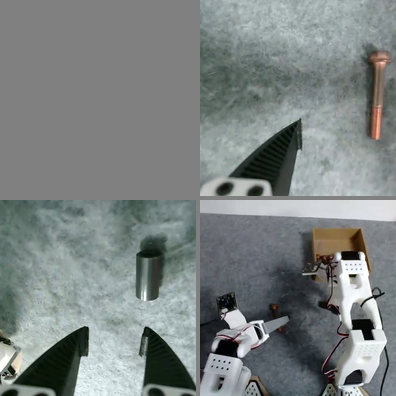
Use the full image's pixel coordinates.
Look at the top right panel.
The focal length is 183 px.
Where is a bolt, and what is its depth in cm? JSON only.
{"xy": [378, 96], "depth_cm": 15.5}
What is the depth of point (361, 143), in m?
0.16
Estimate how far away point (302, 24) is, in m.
0.15
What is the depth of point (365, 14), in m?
0.16
